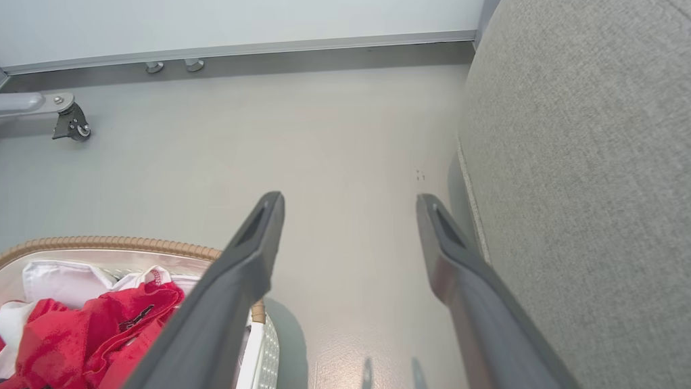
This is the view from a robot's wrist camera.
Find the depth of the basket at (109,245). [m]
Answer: 0.298
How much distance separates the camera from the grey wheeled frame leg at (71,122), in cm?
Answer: 54.7
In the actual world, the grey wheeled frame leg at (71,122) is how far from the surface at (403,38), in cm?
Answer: 59.4
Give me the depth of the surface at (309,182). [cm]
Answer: 50.0
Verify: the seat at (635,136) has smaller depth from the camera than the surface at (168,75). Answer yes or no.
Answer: yes
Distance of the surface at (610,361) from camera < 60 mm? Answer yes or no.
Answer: no
